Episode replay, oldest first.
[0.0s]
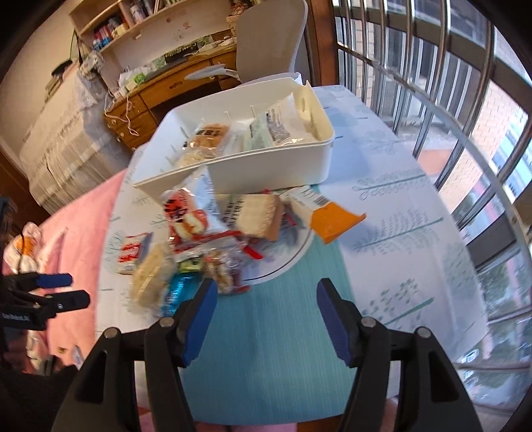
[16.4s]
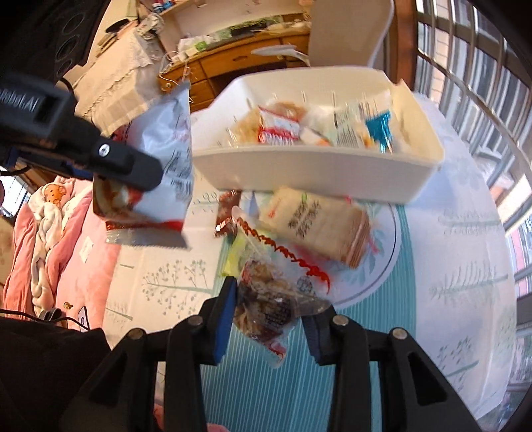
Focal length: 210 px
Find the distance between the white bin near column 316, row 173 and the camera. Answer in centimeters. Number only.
21.0
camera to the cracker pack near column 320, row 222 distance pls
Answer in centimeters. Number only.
20.7
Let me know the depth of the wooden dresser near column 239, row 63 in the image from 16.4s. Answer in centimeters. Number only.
87.2
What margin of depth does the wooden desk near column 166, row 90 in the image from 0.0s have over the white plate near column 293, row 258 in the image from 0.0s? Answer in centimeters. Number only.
65.5
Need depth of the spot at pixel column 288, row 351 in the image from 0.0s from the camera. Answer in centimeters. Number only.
19.9
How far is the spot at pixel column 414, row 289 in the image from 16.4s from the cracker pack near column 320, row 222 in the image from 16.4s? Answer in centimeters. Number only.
13.2
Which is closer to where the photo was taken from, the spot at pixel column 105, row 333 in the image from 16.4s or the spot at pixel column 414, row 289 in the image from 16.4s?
spot at pixel column 414, row 289 in the image from 16.4s
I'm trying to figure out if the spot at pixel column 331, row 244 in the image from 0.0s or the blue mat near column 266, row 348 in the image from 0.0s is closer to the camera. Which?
blue mat near column 266, row 348 in the image from 0.0s
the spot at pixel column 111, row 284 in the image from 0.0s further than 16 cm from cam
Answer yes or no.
yes
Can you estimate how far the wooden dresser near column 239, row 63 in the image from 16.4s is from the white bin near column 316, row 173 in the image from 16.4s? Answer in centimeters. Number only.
112.7
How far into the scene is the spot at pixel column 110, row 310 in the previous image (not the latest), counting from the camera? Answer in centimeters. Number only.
26.9
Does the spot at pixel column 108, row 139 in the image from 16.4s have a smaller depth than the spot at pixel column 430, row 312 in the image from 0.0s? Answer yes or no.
yes
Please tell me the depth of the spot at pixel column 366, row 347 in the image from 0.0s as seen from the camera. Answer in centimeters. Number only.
5.9
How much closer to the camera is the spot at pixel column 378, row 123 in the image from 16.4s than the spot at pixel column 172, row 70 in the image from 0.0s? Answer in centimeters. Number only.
64.2
